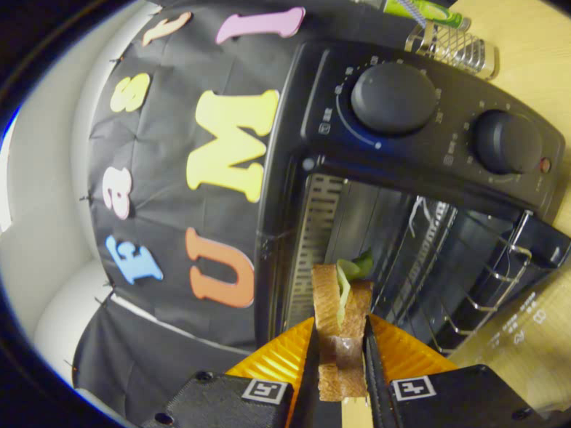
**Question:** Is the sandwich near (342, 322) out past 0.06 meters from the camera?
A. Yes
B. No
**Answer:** A

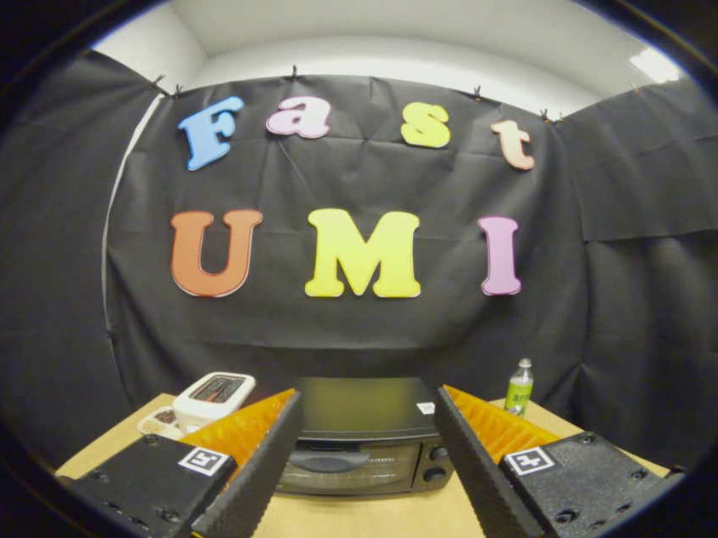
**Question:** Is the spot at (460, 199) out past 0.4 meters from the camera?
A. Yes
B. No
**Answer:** A

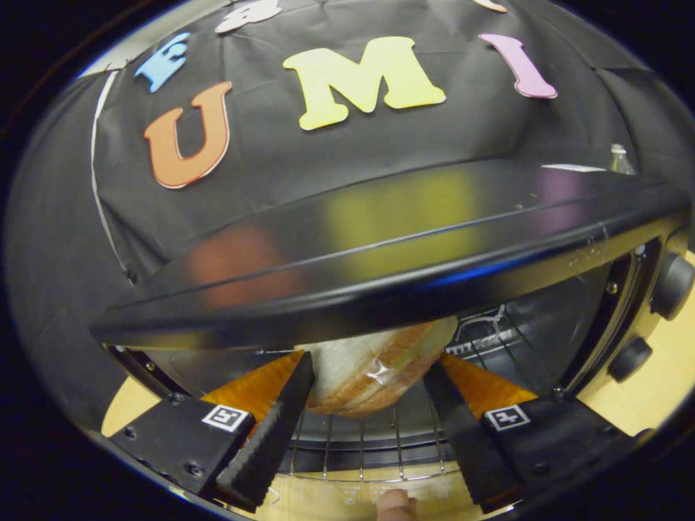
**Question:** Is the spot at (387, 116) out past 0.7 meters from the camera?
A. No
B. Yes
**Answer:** A

